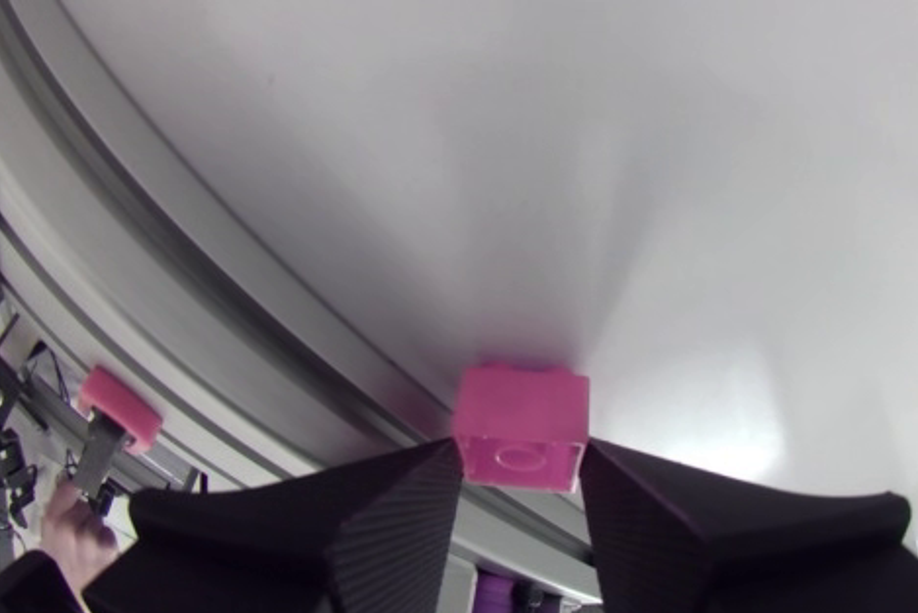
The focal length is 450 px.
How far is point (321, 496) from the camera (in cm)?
5.3
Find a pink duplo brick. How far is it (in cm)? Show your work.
Position in the image: (521, 420)
Endpoints: (453, 423), (588, 432)
Apparent span = sqrt((588 - 453)^2 + (432 - 423)^2) = 135 px
True span: about 2.9 cm
Distance = focal length * true span / apparent span = 450 * 2.9 / 135 = 9.7 cm
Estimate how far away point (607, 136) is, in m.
0.069
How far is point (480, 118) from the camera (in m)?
0.069
